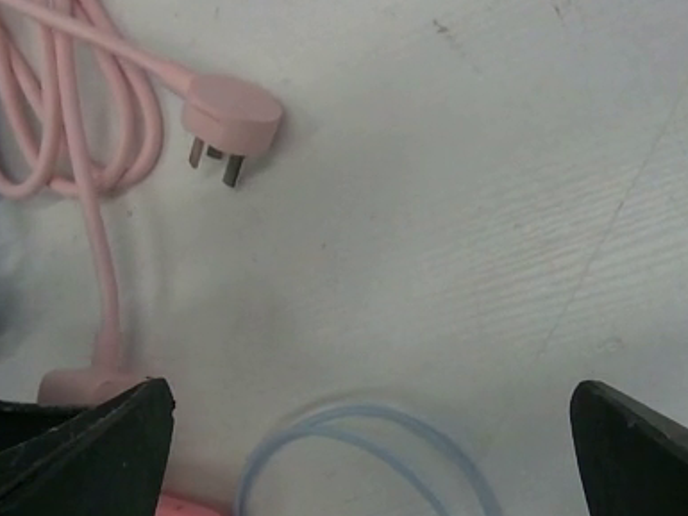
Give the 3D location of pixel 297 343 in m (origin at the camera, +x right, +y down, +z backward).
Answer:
(-0.018, 0.034, -0.281)

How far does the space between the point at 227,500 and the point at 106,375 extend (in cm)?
7.1

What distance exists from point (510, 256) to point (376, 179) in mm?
60

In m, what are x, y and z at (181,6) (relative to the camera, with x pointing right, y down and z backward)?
(-0.069, -0.106, -0.310)

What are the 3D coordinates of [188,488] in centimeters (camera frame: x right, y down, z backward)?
(-6.5, 9.7, -29.2)

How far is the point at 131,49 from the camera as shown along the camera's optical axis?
306mm

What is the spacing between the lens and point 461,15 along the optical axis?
0.269 meters

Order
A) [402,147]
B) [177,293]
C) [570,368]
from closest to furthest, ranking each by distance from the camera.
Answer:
[570,368], [402,147], [177,293]

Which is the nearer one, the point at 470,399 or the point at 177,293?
the point at 470,399

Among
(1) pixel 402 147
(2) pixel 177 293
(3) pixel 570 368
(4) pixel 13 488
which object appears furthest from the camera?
(2) pixel 177 293

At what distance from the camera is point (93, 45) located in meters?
0.313

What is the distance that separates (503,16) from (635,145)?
0.068 meters

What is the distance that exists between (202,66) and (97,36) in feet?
0.157

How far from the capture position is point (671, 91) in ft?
0.795

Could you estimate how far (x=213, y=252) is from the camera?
296 mm

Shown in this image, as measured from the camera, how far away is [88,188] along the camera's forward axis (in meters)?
0.314

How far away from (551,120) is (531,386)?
97mm

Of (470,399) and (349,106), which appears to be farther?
(349,106)

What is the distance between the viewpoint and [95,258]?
1.017 feet

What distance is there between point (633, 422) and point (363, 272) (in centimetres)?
16.8

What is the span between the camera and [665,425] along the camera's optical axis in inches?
4.40

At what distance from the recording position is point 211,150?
0.969 ft
